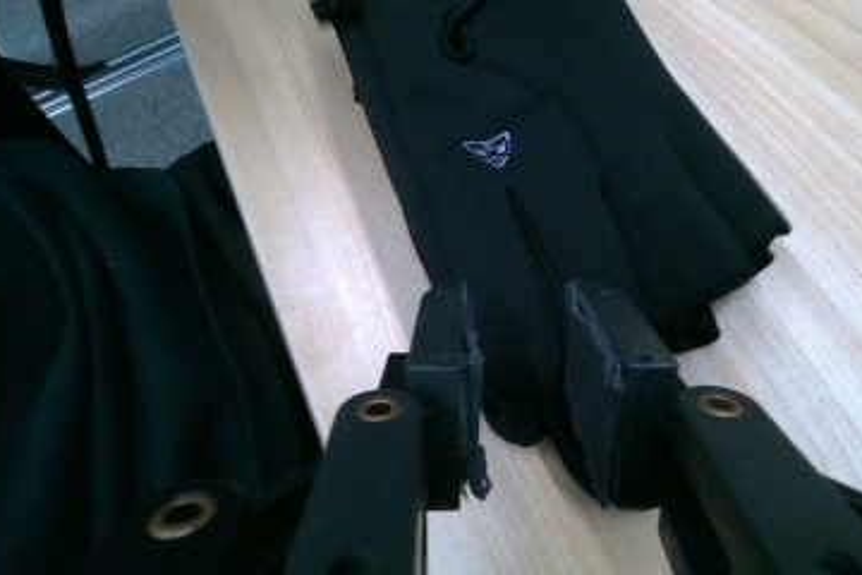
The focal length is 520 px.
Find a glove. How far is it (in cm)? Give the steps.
Position in the image: (571, 178)
Edge pixels: (412, 233), (696, 113)
Size in the image = sqrt((696 - 412)**2 + (233 - 113)**2) = 308 px
True size ~ 10.0 cm
Depth = focal length * true size / size in the image = 520 * 10.0 / 308 = 16.9 cm
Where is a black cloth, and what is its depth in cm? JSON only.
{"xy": [135, 389], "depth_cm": 18.5}
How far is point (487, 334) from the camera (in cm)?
14.9
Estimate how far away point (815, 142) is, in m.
0.18
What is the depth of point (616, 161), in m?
0.16
